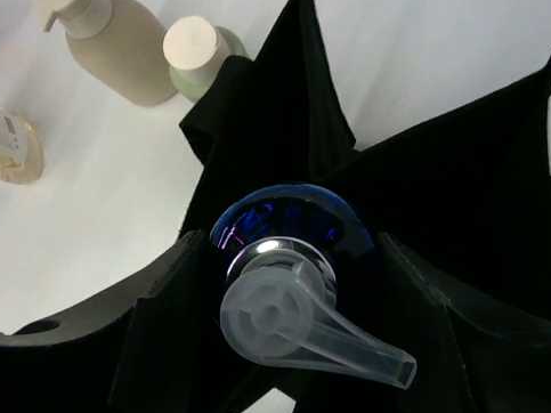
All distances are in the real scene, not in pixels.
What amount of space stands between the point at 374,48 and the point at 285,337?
1.430 ft

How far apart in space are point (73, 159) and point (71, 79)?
0.341 ft

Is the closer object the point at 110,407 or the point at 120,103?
the point at 110,407

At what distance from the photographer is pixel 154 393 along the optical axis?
0.303 ft

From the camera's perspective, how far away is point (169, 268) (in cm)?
11.2

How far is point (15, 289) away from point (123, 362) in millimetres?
536

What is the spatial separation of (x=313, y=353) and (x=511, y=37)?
46.7 centimetres

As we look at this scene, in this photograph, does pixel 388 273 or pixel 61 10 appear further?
pixel 61 10

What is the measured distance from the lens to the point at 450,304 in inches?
3.34

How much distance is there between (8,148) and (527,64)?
1.840 ft

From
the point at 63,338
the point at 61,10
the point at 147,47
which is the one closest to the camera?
the point at 63,338

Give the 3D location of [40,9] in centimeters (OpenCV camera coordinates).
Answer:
(-18.7, -15.7, 35.5)

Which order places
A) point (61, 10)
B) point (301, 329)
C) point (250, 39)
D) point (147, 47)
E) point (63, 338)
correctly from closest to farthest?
1. point (63, 338)
2. point (301, 329)
3. point (61, 10)
4. point (147, 47)
5. point (250, 39)

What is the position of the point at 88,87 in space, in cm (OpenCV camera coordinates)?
(-22.9, -14.7, 55.1)

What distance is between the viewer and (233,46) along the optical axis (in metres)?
0.377

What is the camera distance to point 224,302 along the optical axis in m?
0.111

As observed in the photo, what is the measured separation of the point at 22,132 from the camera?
529mm

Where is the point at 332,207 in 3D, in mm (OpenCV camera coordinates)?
(17, 0, 130)

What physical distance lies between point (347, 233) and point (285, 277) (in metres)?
0.030

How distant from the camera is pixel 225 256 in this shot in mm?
133

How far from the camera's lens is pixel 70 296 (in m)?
0.516

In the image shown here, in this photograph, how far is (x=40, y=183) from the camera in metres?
0.546

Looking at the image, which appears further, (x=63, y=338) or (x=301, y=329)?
(x=301, y=329)
